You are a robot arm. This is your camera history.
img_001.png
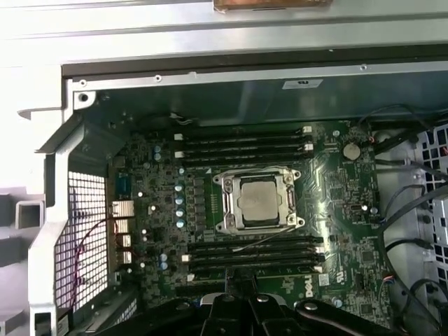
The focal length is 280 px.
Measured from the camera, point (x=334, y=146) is 33.1 cm away.
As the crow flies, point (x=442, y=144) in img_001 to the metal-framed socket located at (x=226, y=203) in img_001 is 25.1 cm.
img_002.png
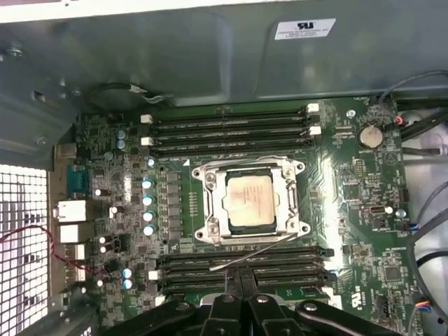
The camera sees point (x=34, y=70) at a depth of 16.8 cm.
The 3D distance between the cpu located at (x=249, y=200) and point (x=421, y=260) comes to 16.8 cm.
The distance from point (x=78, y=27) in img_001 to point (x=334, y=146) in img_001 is 36.3 cm.
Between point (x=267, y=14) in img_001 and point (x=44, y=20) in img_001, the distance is 29.5 cm.
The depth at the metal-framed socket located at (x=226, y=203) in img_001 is 32.0 cm.
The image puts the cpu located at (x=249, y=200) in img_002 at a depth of 24.4 cm.
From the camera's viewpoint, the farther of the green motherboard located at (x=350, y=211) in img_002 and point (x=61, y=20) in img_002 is the green motherboard located at (x=350, y=211) in img_002.
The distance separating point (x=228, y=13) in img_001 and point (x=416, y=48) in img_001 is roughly 25.3 cm.
